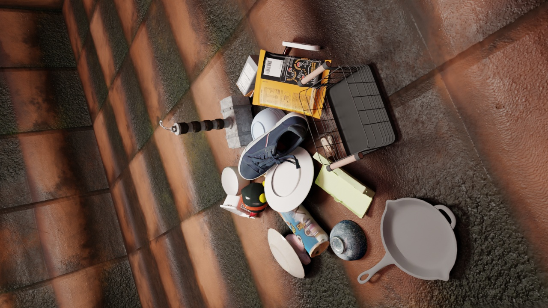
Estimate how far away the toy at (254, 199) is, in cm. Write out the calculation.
Endpoints: (253, 182), (253, 216)
True size ≈ 11.7 cm
Size in the image = 216 - 182 = 34 px
Focal length ≈ 390 px
Depth = focal length * true size / size in the image = 390 * 11.7 / 34 = 134.2 cm
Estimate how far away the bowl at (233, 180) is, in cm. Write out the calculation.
Endpoints: (222, 171), (240, 192)
True size ≈ 10.3 cm
Size in the image = sqrt((240 - 222)^2 + (192 - 171)^2) = 28 px
Depth = focal length * true size / size in the image = 390 * 10.3 / 28 = 143.5 cm
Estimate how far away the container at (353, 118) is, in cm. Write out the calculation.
Endpoints: (352, 65), (352, 162)
True size ≈ 24.0 cm
Size in the image = 162 - 65 = 97 px
Depth = focal length * true size / size in the image = 390 * 24.0 / 97 = 96.5 cm
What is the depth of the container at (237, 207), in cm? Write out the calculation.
Endpoints: (225, 199), (256, 214)
True size ≈ 12.3 cm
Size in the image = sqrt((256 - 225)^2 + (214 - 199)^2) = 34 px
Depth = focal length * true size / size in the image = 390 * 12.3 / 34 = 141.1 cm
